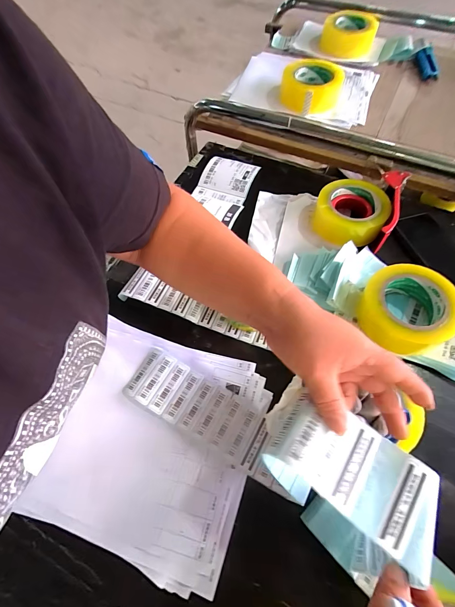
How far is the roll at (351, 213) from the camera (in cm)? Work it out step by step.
Edge pixels: (312, 213), (391, 213)
Actual size parallel to the image plane: about 13.3 cm
Size in the image = 391 - 312 = 79 px
Focal length: about 300 px
Distance = focal length * actual size / size in the image = 300 * 13.3 / 79 = 50.5 cm
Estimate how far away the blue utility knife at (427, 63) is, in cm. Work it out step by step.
Edge pixels: (424, 46), (433, 80)
Actual size parallel to the image plane: about 8.6 cm
Size in the image = sqrt((433 - 424)^2 + (80 - 46)^2) = 35 px
Distance = focal length * actual size / size in the image = 300 * 8.6 / 35 = 73.7 cm
